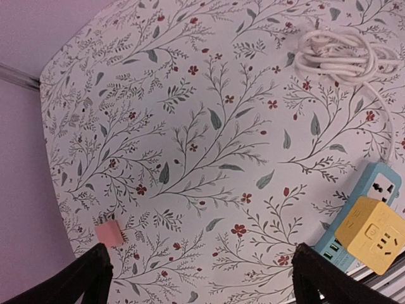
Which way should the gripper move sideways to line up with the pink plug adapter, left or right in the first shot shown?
left
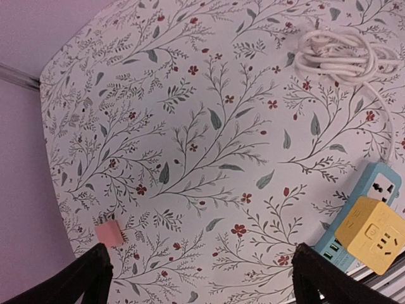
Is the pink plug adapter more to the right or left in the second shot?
left
